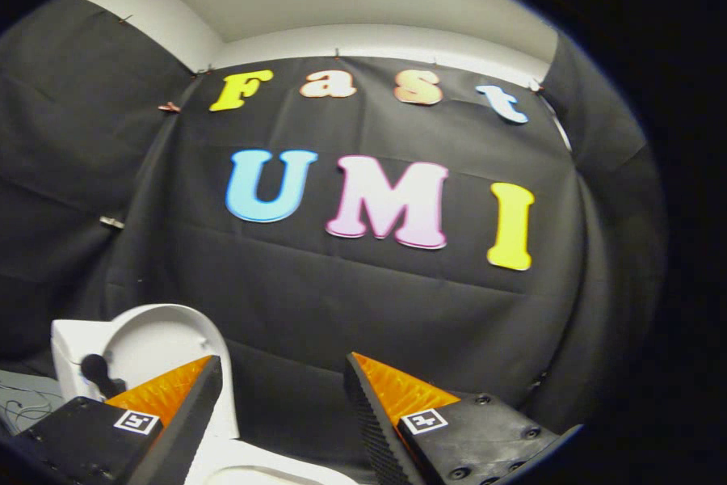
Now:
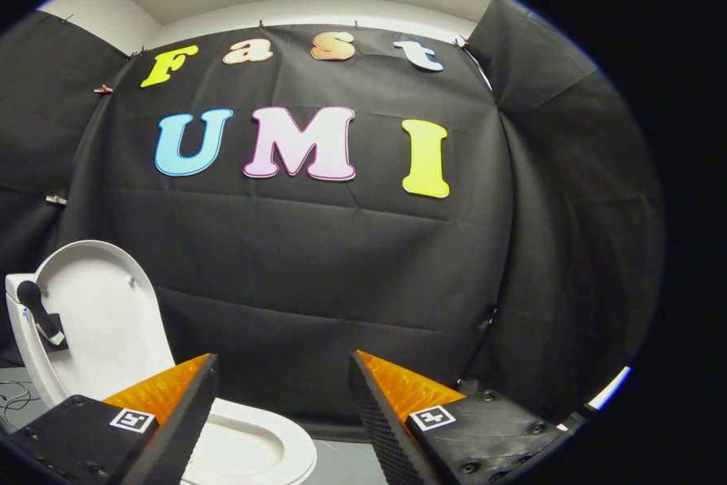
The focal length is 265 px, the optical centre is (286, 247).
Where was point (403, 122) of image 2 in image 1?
[493, 185]
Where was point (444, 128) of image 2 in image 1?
[531, 193]
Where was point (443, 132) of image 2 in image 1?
[531, 197]
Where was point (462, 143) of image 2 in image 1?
[544, 209]
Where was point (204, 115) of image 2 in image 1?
[284, 155]
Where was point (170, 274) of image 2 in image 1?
[234, 325]
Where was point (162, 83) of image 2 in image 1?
[235, 110]
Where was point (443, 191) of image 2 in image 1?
[525, 264]
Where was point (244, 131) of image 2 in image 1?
[328, 180]
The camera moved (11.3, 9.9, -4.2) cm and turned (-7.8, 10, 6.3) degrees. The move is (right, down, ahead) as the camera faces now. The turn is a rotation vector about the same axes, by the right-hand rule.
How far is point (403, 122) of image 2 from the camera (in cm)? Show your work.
In image 1: (493, 185)
Lens distortion: too large to triangulate
Estimated depth ≈ 75.3 cm
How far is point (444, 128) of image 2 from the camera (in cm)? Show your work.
In image 1: (531, 193)
Lens distortion: too large to triangulate
Estimated depth ≈ 72.0 cm
